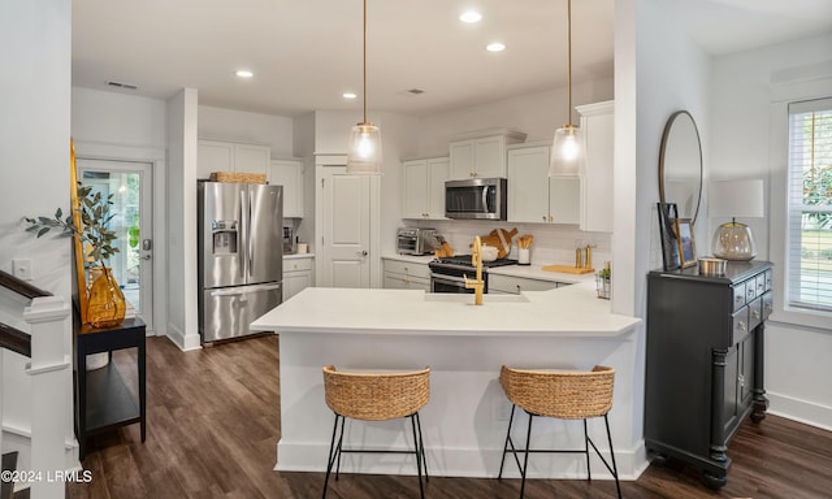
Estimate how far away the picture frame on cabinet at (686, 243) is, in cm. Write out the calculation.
Endpoints: (684, 218), (689, 266)
Physical size ≈ 30.8 cm
Size in pixels = sqrt((689 - 684)^2 + (266 - 218)^2) = 48 px
Focal length ≈ 480 px
Distance = focal length * physical size / size in pixels = 480 * 30.8 / 48 = 308.0 cm
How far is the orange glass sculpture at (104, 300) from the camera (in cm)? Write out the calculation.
Endpoints: (104, 265), (104, 328)
Physical size ≈ 37.4 cm
Size in pixels = 328 - 265 = 63 px
Distance = focal length * physical size / size in pixels = 480 * 37.4 / 63 = 285.0 cm
